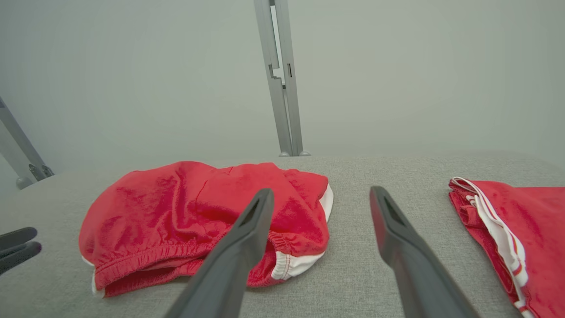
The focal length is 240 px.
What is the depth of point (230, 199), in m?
0.264
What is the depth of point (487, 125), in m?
0.688
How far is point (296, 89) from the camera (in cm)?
69.1
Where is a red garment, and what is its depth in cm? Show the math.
Pixel: (159, 218)
Edges: (80, 233), (327, 216)
Size in pixels = √((327 - 80)² + (233 - 216)²) = 248 px
True size ≈ 24.8 cm
Depth = focal length × true size / size in pixels = 240 × 24.8 / 248 = 24.0 cm
